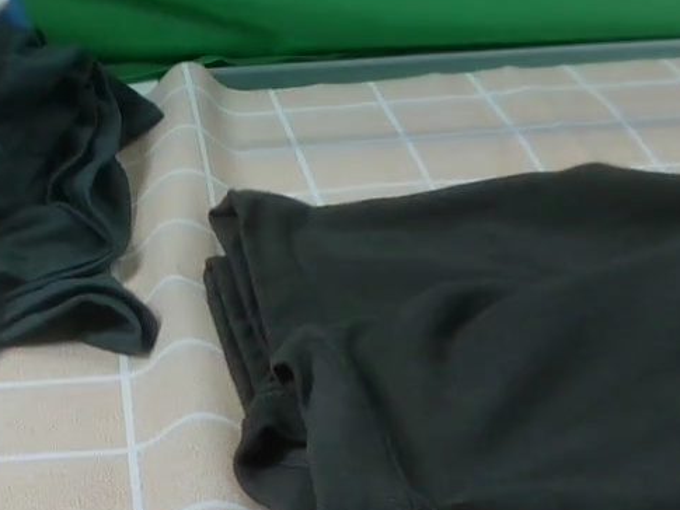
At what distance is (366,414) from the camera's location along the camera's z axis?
0.34 m

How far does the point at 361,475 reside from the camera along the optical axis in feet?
1.01

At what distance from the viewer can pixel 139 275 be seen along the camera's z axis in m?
0.46

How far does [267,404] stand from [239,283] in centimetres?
8.4

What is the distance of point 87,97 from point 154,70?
10.8cm

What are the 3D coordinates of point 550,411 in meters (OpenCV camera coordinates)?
(0.056, 0.043, 0.353)

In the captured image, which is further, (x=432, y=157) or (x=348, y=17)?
(x=348, y=17)

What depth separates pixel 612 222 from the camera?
488mm

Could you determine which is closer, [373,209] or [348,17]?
[373,209]

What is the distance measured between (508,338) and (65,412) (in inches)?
5.39

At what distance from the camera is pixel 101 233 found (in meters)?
0.47

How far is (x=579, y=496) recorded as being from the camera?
1.002ft

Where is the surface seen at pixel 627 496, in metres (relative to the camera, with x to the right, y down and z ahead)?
(0.066, 0.057, 0.308)

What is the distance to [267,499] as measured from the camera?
1.134 feet

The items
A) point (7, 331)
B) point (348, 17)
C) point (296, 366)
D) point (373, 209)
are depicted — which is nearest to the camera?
point (296, 366)

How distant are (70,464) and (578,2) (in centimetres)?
40.4

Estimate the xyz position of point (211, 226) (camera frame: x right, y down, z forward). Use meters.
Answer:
(-0.049, -0.011, 0.481)

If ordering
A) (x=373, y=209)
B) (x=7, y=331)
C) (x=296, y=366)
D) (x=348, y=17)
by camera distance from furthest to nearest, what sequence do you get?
(x=348, y=17)
(x=373, y=209)
(x=7, y=331)
(x=296, y=366)

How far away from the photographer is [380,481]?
305mm

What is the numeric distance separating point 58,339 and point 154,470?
82 mm

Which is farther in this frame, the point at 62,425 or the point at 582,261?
the point at 582,261

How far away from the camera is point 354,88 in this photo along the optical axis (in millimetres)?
620

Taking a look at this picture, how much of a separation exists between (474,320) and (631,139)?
0.21 m
